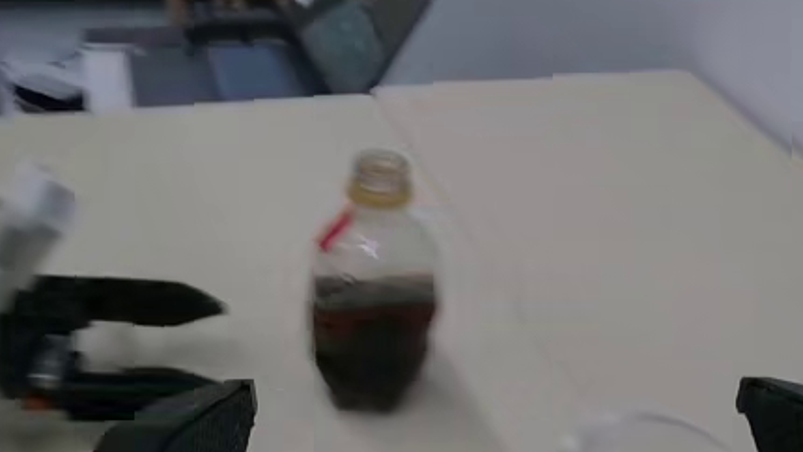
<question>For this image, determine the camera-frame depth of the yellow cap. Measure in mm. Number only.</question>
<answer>363</answer>
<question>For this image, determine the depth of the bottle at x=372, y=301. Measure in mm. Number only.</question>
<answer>371</answer>
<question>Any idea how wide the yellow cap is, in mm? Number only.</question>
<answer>29</answer>
